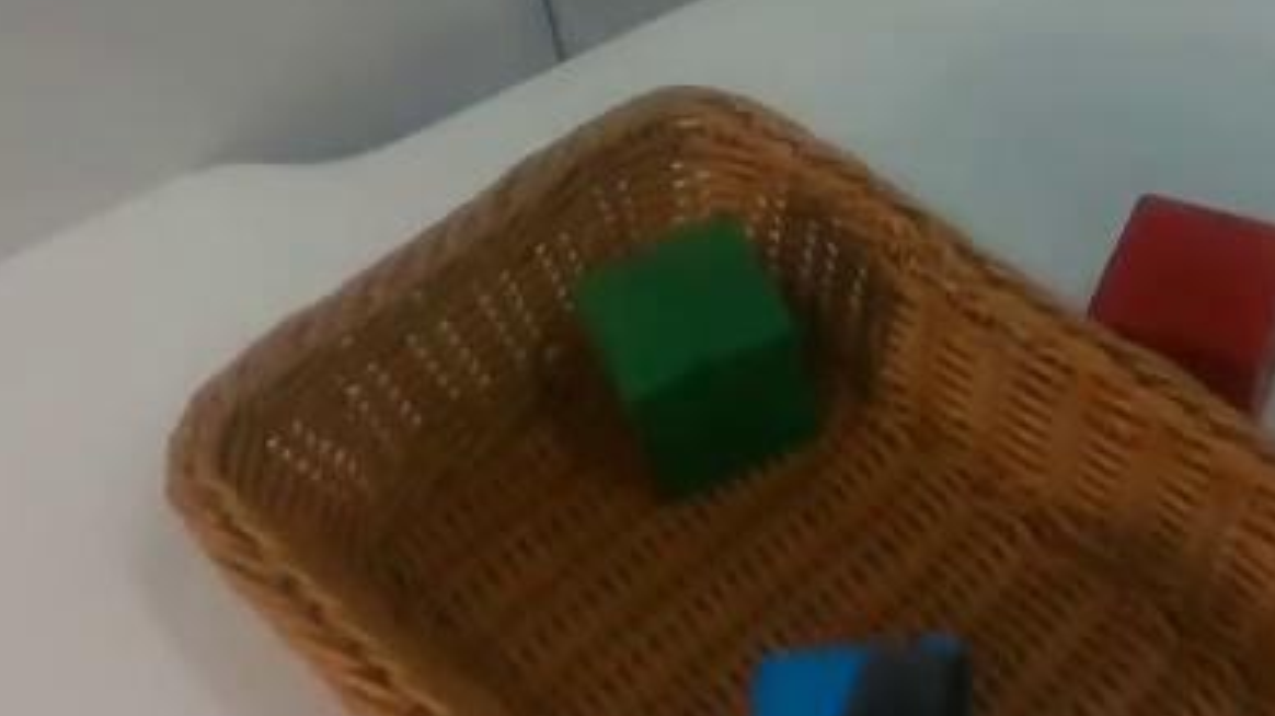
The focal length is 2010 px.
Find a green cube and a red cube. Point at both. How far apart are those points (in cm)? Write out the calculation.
Green cube: at (691, 356), depth ≈ 52.7 cm
Red cube: at (1197, 293), depth ≈ 55.0 cm
Gap in the image plane ≈ 13.7 cm
Depth gap = 55.0 - 52.7 = 2.3 cm
Total distance = √(gap in the image plane² + depth gap²) = √(13.7² + 2.3²) = 13.9 cm
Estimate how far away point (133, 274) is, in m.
0.645
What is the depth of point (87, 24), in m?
0.620
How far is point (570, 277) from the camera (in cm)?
58.9
